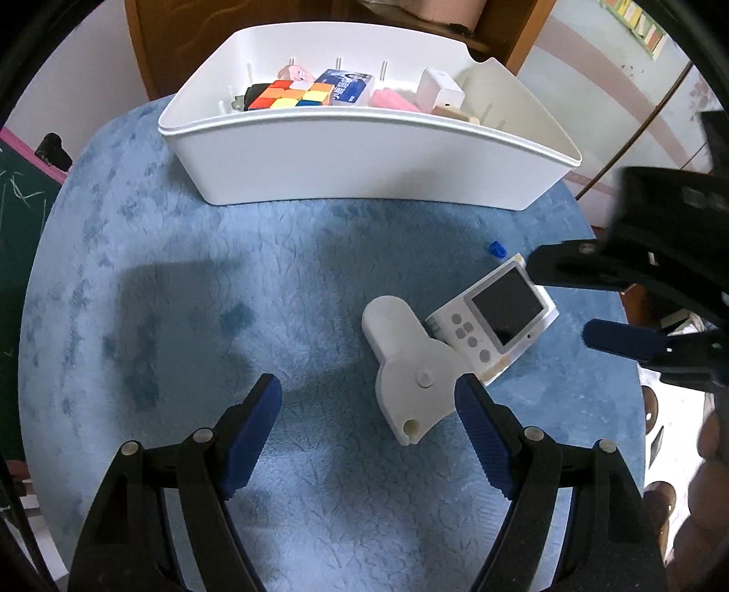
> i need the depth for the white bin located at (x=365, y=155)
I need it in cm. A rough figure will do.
15 centimetres or so.
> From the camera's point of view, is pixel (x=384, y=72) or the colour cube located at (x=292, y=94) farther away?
That's pixel (x=384, y=72).
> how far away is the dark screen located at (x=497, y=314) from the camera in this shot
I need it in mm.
Roughly 159 millimetres.
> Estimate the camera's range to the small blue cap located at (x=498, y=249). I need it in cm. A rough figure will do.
Close to 19 centimetres.
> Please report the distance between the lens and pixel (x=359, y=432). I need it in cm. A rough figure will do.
I'd estimate 14 centimetres.
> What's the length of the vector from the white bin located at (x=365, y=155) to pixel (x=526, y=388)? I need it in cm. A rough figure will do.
Looks like 19 centimetres.
